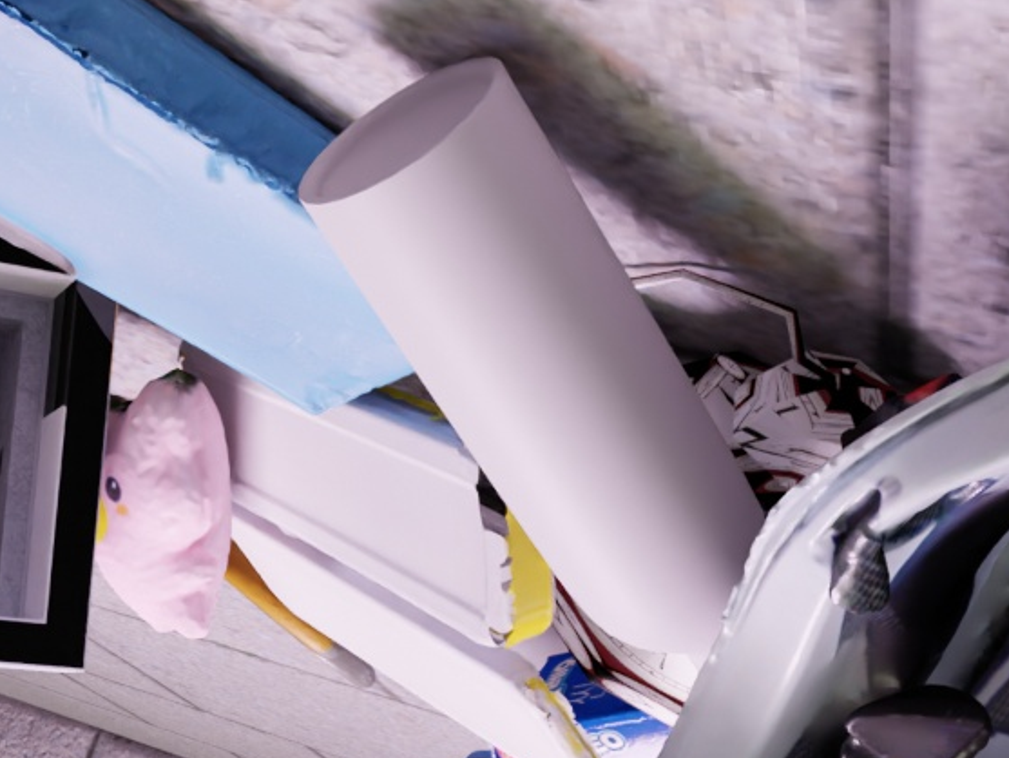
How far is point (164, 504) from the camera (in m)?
0.562
